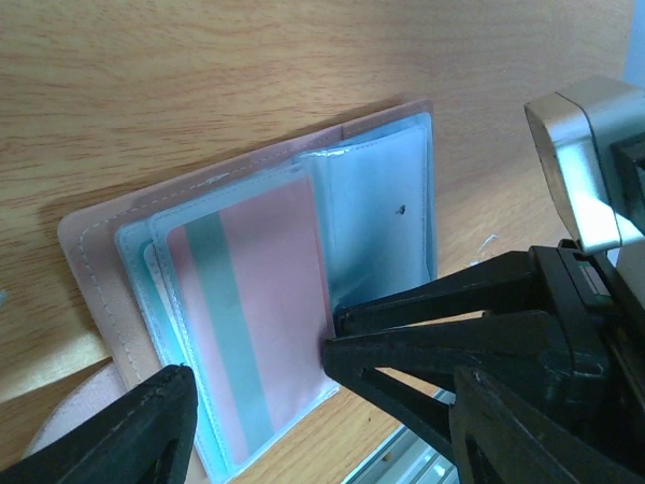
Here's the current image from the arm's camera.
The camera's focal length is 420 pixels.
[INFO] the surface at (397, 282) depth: 19.6 cm.
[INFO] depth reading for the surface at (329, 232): 15.9 cm.
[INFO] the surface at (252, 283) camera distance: 13.4 cm.
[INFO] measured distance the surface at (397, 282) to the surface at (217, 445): 10.3 cm.
